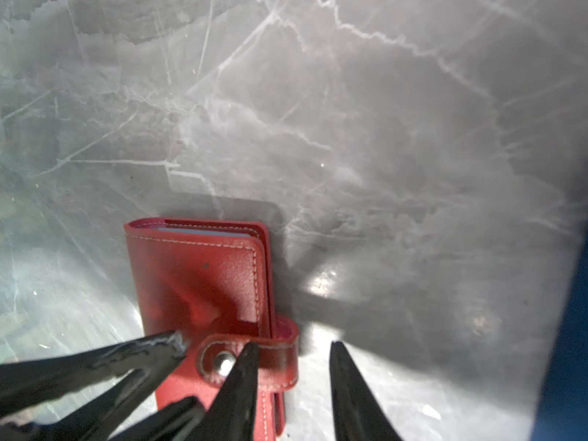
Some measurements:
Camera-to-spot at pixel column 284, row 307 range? Approximately 11.3 centimeters
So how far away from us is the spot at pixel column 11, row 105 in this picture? Approximately 15.3 centimeters
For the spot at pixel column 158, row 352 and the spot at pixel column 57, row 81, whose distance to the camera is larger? The spot at pixel column 57, row 81
